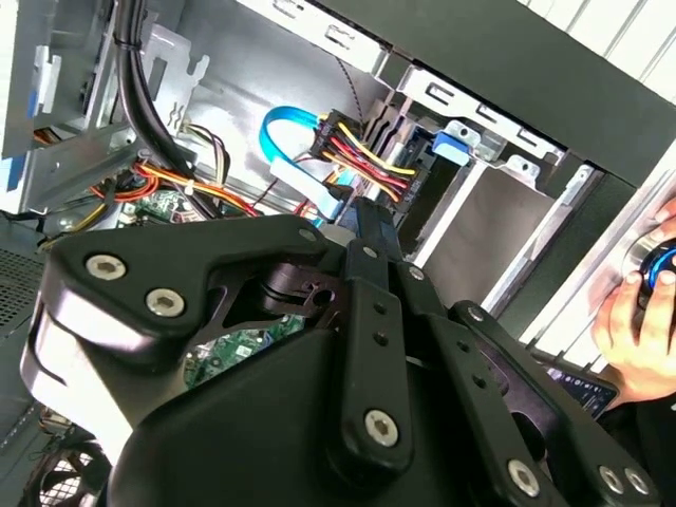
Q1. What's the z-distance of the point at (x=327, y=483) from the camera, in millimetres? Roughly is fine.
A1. 60

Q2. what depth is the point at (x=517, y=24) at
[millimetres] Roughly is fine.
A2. 159

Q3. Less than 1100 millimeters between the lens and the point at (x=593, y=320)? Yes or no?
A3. Yes.

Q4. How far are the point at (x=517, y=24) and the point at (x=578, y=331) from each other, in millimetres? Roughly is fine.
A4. 380

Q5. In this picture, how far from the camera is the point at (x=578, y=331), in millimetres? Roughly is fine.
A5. 441

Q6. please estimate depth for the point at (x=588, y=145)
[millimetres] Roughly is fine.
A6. 181

